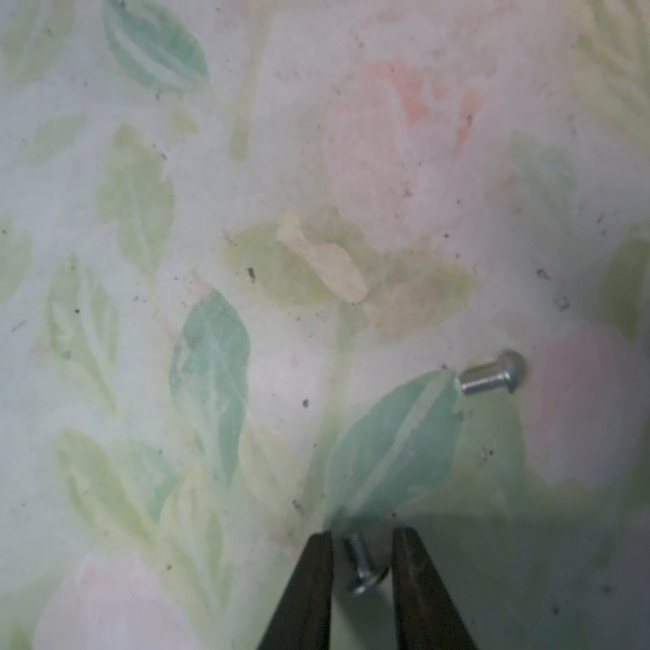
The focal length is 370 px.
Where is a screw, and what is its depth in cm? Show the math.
Location: (501, 373)
Endpoints: (464, 393), (525, 362)
Apparent size = √((525 - 464)² + (393 - 362)²) = 68 px
Real size ≈ 1.7 cm
Distance = focal length · real size / apparent size = 370 · 1.7 / 68 = 9.2 cm
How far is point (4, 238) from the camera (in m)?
0.106
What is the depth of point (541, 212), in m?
0.094
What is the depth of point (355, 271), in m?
0.098
